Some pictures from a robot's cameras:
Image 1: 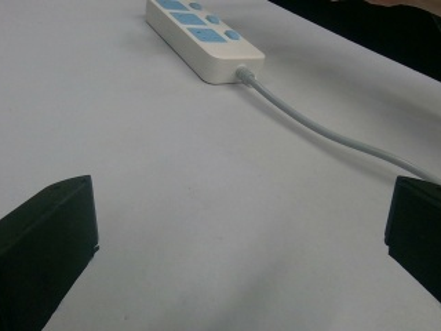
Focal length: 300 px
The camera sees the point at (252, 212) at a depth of one hundred eighty-nine millimetres.
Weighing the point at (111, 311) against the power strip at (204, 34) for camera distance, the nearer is the point at (111, 311).
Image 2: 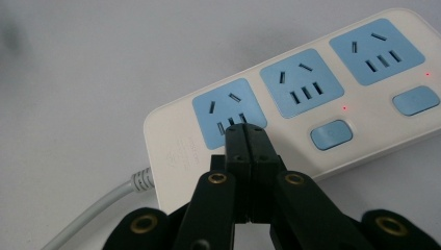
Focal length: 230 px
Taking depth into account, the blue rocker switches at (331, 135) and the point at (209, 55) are one hundred eleven millimetres apart.
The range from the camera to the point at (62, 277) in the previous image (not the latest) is sixty-nine millimetres.
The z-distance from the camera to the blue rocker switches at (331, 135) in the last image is one hundred eight millimetres.
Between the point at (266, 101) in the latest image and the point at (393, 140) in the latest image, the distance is sixty millimetres.
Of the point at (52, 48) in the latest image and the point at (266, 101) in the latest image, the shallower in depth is the point at (266, 101) in the latest image.
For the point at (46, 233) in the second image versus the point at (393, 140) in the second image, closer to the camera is the point at (393, 140) in the second image.
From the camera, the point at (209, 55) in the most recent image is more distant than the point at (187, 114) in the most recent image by fifty millimetres.
